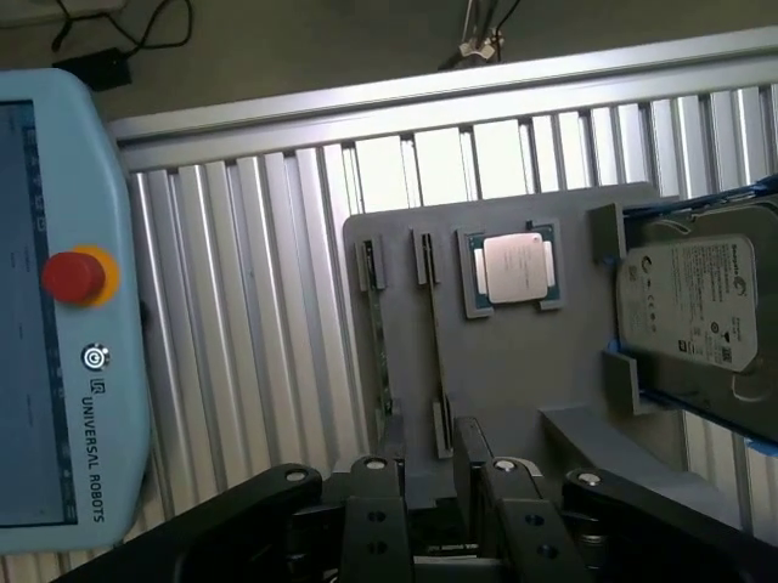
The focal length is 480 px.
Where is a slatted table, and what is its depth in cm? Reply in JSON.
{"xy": [244, 305], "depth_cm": 33.0}
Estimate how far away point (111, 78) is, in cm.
117.3
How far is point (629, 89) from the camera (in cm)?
31.9
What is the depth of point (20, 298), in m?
0.29
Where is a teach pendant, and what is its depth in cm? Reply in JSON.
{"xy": [61, 305], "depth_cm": 28.7}
